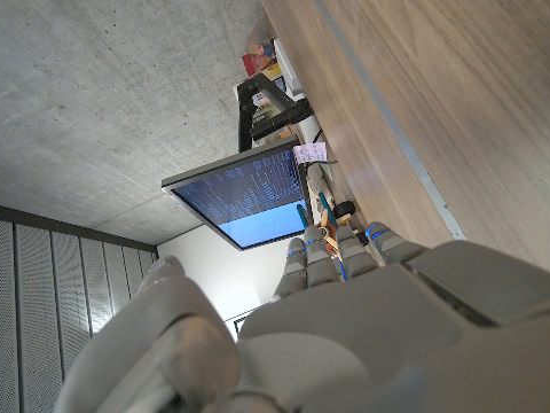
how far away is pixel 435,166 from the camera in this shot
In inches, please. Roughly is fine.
9 in
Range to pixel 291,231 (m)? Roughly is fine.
1.09 m
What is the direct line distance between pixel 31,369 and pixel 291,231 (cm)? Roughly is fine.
139 cm
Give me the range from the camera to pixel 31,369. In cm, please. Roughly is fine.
114 cm
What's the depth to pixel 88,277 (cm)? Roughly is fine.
164 cm
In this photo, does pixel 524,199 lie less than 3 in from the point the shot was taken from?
no
